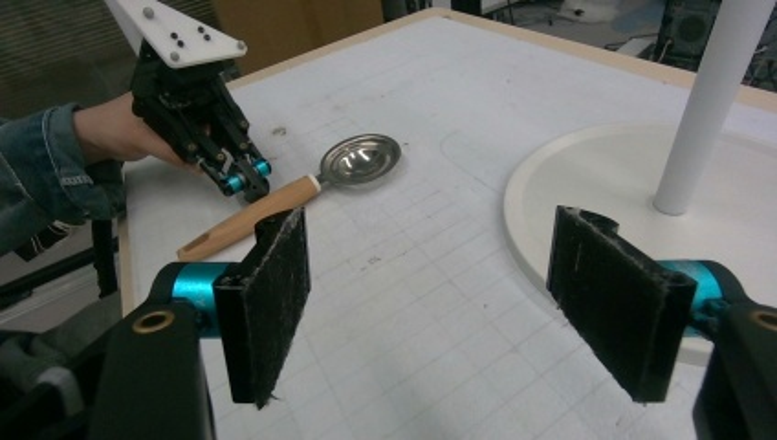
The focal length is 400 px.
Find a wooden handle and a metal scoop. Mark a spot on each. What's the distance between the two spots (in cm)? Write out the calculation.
Wooden handle: pixel (295, 195), depth ≈ 32.6 cm
Metal scoop: pixel (363, 158), depth ≈ 35.7 cm
Difference across the image ≈ 6.4 cm
Depth difference = 35.7 − 32.6 = 3.1 cm
Distance = √(difference across the image² + depth difference²) = √(6.4² + 3.1²) = 7.1 cm
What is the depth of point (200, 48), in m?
0.284
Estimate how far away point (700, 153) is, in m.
0.219
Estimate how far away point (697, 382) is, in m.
0.187
